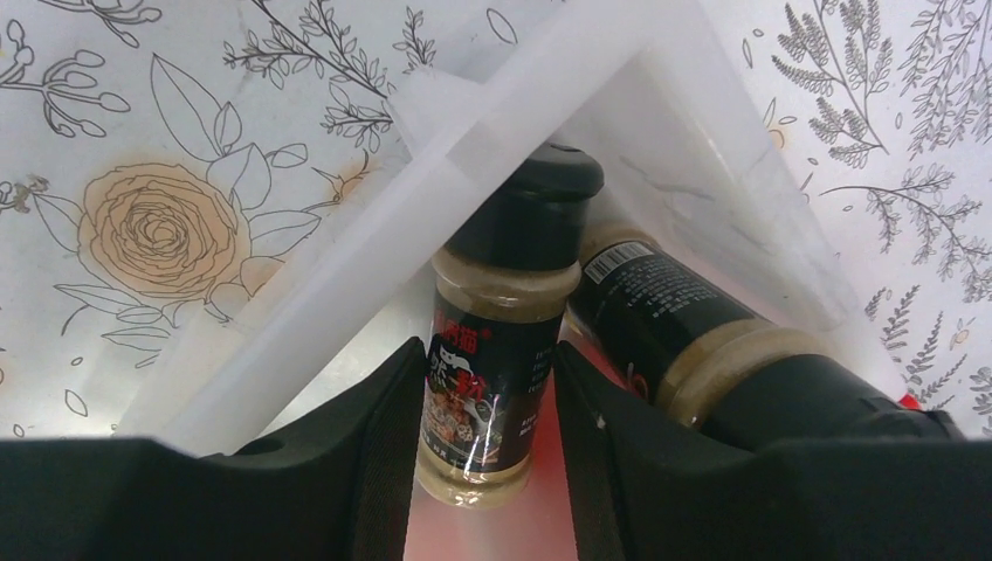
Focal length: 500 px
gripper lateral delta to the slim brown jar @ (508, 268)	0.004 metres to the right
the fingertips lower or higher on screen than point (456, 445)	higher
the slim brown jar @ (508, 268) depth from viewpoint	0.116 metres
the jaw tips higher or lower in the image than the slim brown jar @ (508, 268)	lower
